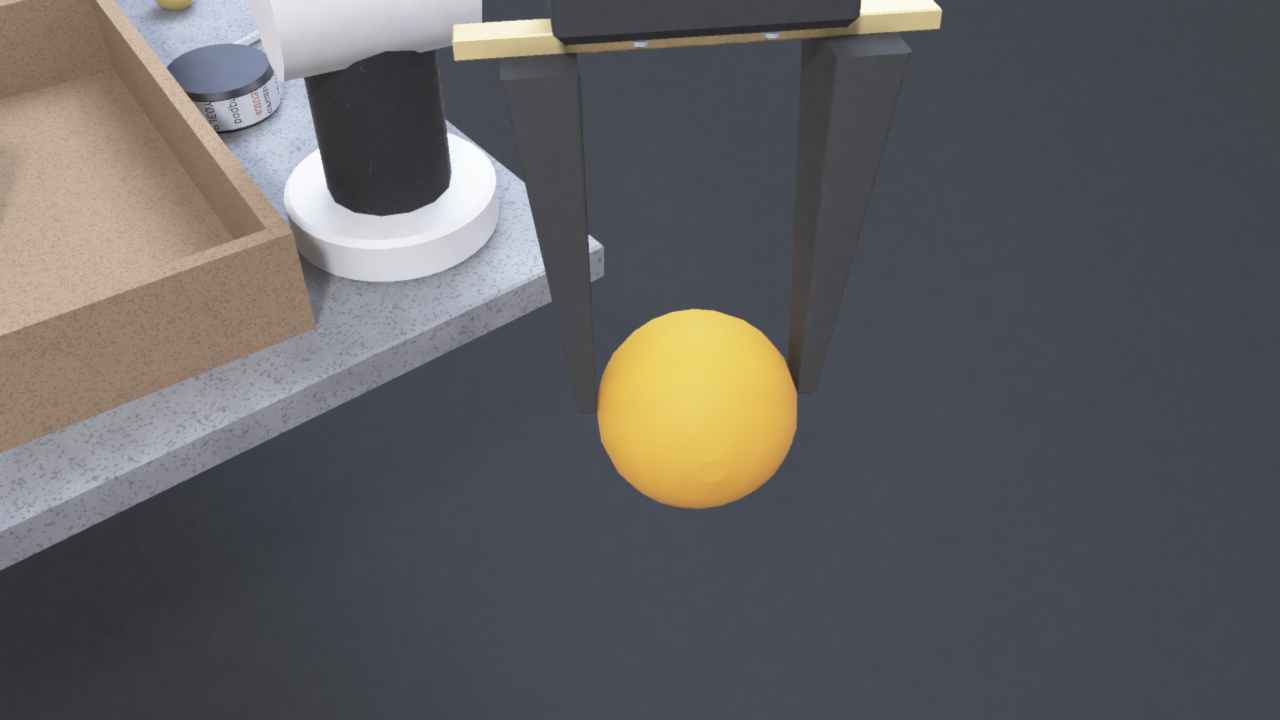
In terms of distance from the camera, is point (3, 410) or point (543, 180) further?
point (3, 410)

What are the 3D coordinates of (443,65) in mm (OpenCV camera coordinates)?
(-391, -586, 2243)

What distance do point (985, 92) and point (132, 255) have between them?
1821 millimetres

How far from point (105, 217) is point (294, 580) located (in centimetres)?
67.3

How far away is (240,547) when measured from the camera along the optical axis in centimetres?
138.2

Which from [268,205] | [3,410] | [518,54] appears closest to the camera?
[518,54]

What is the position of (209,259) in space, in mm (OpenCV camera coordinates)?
(-243, -57, 636)

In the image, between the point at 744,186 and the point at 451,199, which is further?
the point at 744,186

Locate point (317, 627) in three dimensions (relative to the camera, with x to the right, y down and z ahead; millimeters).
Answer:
(-372, 309, 1302)

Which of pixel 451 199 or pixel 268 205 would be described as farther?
pixel 451 199

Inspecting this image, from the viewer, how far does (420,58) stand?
68.0 centimetres

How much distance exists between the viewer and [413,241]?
72.0 cm

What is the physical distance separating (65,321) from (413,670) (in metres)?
0.756

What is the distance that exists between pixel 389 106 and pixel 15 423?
0.277 m

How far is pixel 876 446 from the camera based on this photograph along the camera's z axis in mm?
1518

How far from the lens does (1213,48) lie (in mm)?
2340

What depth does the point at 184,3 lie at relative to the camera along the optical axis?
3.281 feet

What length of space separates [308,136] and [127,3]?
0.301 metres

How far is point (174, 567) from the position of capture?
53.52 inches

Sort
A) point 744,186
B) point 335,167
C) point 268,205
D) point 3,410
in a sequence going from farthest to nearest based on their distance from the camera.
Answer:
1. point 744,186
2. point 335,167
3. point 268,205
4. point 3,410

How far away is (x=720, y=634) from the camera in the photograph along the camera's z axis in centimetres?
130.2

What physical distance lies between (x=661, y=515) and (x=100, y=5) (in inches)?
33.75

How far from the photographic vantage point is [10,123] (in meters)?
0.868
